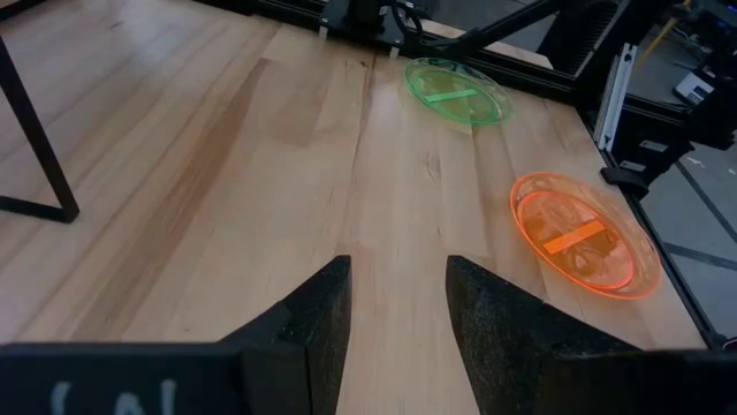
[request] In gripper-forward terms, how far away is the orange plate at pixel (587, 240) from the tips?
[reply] 25.0 centimetres
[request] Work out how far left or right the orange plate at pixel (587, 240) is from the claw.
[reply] Right: 21.0 centimetres
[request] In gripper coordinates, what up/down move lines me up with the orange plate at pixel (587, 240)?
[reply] Down: 10.1 centimetres
